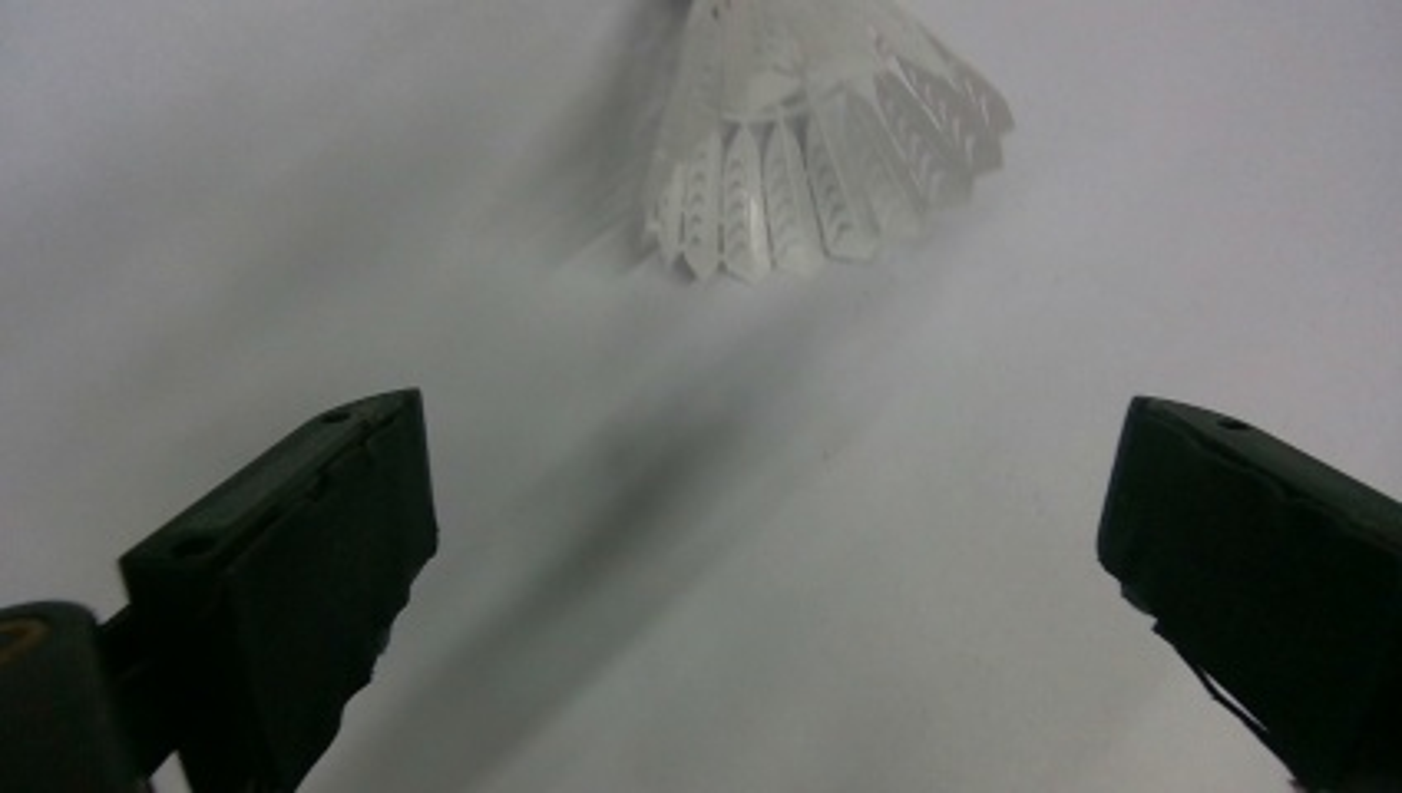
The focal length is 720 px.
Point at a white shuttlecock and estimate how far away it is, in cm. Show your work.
Pixel: (834, 127)
Endpoints: (659, 140), (1000, 140)
Size in pixels = 1000 - 659 = 341 px
Physical size ≈ 7.6 cm
Depth = focal length · physical size / size in pixels = 720 · 7.6 / 341 = 16.0 cm
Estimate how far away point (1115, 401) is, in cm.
16.5
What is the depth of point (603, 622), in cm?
14.7
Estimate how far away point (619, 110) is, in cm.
14.5
